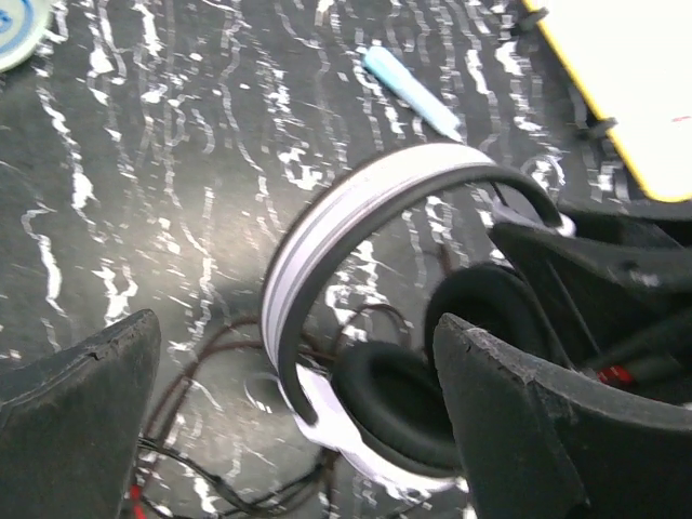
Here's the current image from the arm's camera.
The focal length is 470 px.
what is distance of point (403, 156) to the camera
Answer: That's 18.8 centimeters.
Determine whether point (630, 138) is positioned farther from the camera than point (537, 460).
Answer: yep
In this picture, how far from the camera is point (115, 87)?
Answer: Close to 37.3 centimeters.
